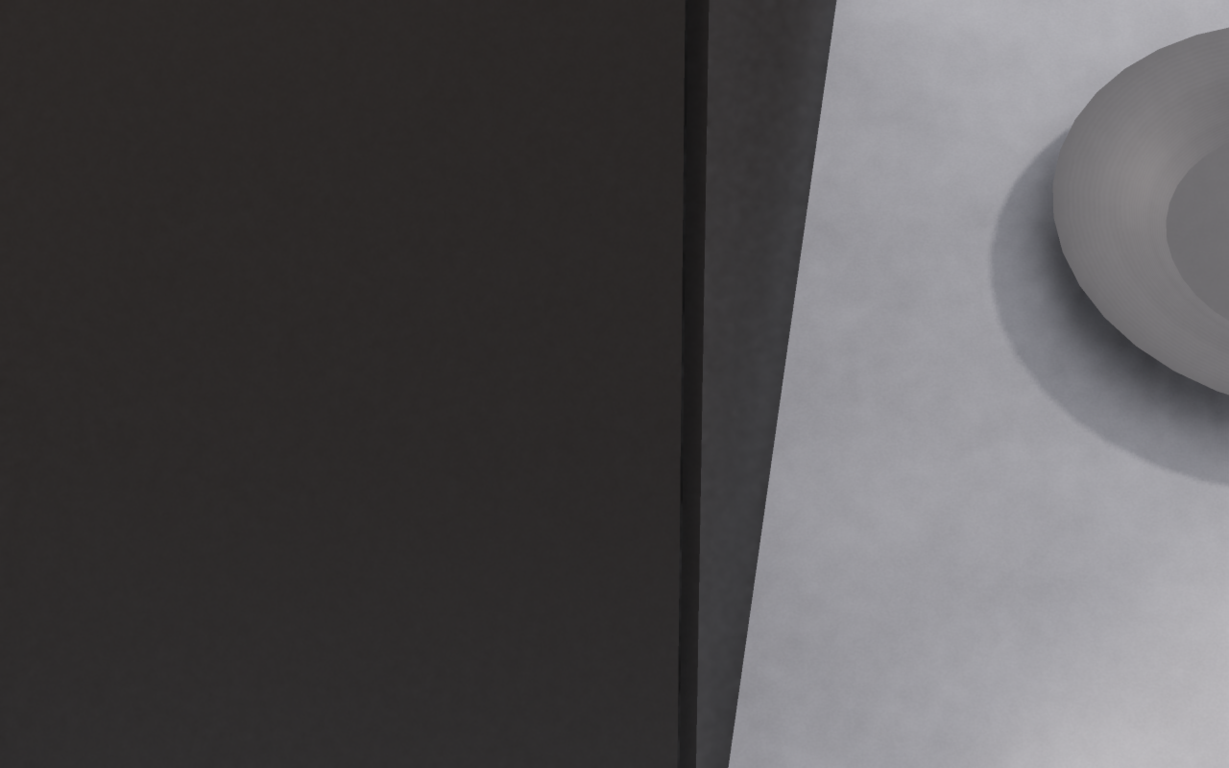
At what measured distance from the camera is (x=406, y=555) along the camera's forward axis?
0.755 meters

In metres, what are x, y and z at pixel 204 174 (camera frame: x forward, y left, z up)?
(0.677, 0.073, 0.037)

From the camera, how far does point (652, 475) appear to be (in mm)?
725

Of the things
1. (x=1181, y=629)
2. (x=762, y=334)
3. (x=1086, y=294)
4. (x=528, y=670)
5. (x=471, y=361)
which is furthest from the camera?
(x=1086, y=294)

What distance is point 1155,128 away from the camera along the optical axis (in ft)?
3.465

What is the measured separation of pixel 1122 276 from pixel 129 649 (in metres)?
0.337

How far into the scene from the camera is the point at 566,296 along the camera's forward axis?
68.9 cm

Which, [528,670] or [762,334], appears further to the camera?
[762,334]

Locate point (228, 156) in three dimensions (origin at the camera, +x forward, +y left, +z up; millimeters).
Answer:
(672, 68, 40)

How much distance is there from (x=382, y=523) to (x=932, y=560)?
0.852 ft

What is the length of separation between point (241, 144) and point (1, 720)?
7.91 inches

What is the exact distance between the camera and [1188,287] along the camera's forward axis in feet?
3.370

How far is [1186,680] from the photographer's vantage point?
0.950m

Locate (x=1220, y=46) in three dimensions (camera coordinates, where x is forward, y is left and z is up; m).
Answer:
(1.072, -0.170, 0.094)

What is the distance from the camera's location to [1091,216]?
40.65 inches

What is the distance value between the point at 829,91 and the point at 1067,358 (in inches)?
4.54

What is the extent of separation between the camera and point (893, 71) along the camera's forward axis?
108.6 cm

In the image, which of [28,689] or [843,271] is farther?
[843,271]

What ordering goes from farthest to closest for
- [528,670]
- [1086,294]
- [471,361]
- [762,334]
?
[1086,294], [762,334], [528,670], [471,361]

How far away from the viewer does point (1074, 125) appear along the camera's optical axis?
1.052 m

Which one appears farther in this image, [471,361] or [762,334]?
[762,334]

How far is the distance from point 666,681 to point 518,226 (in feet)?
0.447

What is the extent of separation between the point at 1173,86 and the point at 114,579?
40.5 centimetres
